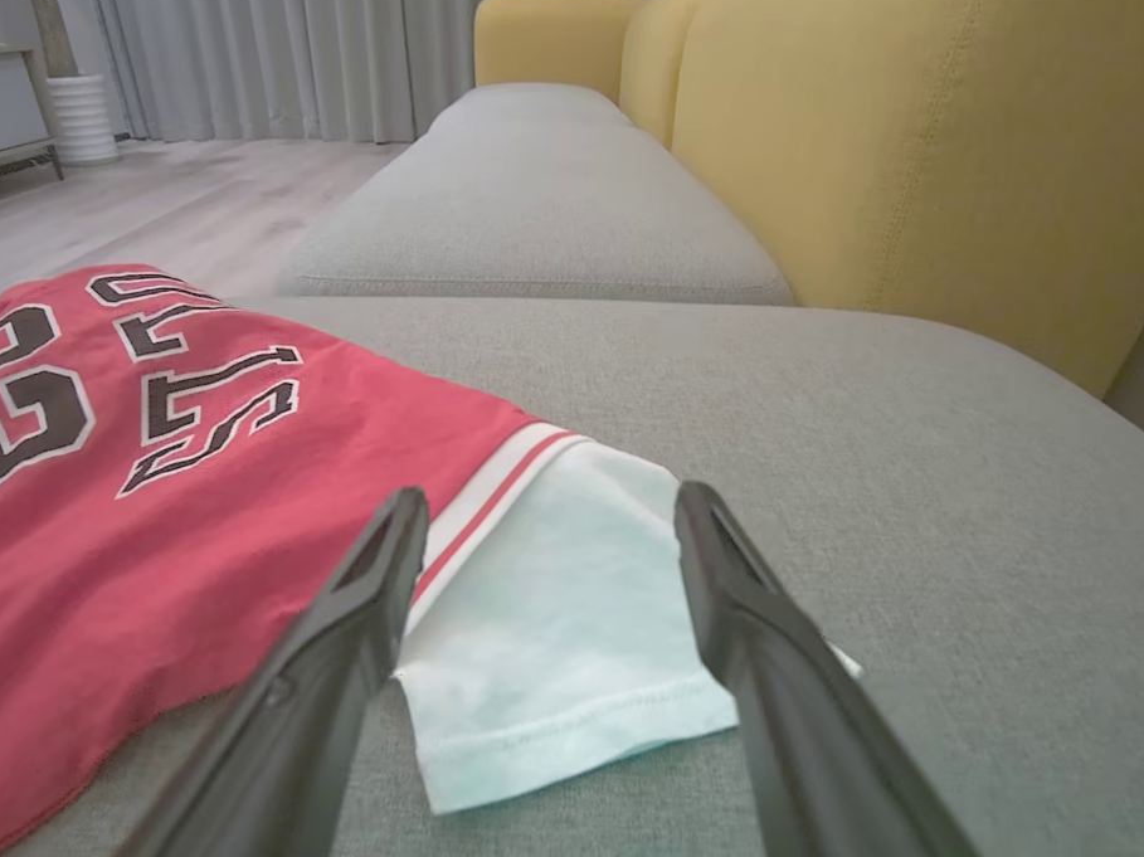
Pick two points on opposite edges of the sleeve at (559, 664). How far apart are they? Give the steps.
True size ~ 8.7 cm
Edge pixels: (511, 489), (589, 772)
Size in the image = sqrt((589 - 511)**2 + (772 - 489)**2) = 294 px
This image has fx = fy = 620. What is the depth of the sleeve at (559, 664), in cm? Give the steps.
Distance = focal length * true size / size in the image = 620 * 8.7 / 294 = 18.3 cm
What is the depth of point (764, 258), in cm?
67.6
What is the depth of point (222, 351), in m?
0.247
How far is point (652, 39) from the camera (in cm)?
173.9
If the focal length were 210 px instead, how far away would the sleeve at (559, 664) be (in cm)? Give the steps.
Distance = focal length * true size / size in the image = 210 * 8.7 / 294 = 6.2 cm
